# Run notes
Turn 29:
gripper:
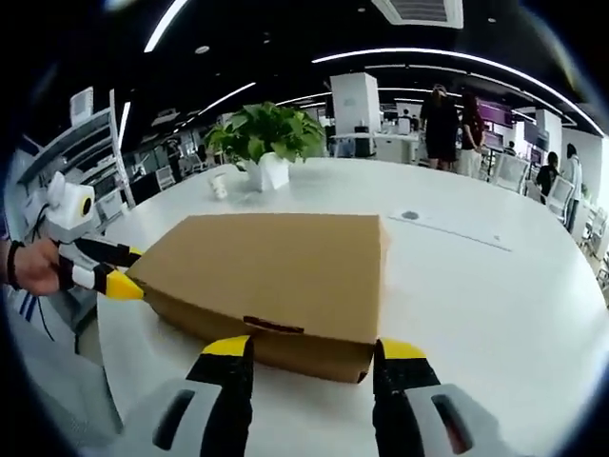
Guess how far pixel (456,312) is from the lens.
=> Roughly 0.188 metres.
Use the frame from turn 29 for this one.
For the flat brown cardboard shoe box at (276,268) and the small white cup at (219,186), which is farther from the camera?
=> That would be the small white cup.
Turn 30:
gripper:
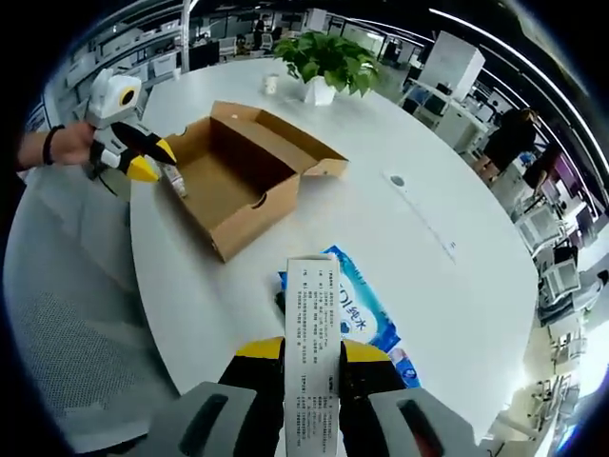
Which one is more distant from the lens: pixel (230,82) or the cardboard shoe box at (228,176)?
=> Pixel (230,82), by depth.
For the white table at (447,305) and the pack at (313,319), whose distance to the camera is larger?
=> The white table is more distant.
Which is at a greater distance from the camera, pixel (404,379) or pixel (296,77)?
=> Pixel (296,77) is further.
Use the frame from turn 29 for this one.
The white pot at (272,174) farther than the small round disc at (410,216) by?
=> Close to 0.225 metres.
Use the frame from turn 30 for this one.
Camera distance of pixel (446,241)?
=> Roughly 0.400 metres.
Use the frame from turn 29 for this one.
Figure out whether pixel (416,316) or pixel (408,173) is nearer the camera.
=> It looks like pixel (416,316) is nearer.
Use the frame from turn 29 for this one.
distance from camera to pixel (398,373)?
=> Its depth is about 0.067 metres.
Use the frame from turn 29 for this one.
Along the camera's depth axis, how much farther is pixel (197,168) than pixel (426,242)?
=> The gap is 4.166 metres.
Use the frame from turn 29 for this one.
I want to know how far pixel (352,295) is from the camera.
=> 0.124 metres.
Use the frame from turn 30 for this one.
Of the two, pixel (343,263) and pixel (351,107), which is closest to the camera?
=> Pixel (343,263) is closest.
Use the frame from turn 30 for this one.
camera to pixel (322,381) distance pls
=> It's 0.080 metres away.
